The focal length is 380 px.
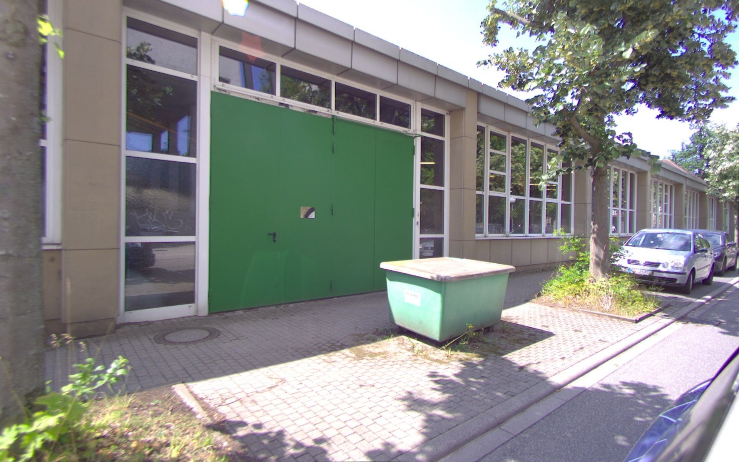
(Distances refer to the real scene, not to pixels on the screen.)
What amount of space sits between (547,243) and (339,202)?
856 centimetres

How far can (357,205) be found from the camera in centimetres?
788

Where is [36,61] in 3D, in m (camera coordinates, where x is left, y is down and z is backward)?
(1.72, -0.84, -2.01)

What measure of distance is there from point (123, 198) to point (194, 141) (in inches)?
49.8

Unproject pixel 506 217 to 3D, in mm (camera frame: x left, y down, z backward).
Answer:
(-4259, -257, -11484)

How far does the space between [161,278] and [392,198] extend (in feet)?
20.0

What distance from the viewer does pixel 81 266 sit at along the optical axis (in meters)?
4.54

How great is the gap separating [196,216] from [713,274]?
42.2ft

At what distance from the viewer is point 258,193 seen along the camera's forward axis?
254 inches

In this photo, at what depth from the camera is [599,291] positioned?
732 centimetres

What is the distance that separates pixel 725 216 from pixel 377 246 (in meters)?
40.7

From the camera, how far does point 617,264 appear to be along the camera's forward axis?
776 cm

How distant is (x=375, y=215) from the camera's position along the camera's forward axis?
816cm

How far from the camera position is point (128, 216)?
5.31m

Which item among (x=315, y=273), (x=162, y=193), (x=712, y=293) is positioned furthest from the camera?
(x=712, y=293)

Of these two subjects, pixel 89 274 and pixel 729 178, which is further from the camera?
pixel 729 178

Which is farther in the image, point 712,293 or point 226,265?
point 712,293

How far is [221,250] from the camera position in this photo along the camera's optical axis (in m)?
6.10

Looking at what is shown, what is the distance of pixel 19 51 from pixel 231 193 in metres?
4.29

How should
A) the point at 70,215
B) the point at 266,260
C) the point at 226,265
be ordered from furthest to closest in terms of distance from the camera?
1. the point at 266,260
2. the point at 226,265
3. the point at 70,215

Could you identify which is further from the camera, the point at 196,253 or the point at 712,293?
the point at 712,293

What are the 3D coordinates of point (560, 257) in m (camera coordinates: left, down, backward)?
(-6.89, 1.05, -13.47)

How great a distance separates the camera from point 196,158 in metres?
5.86
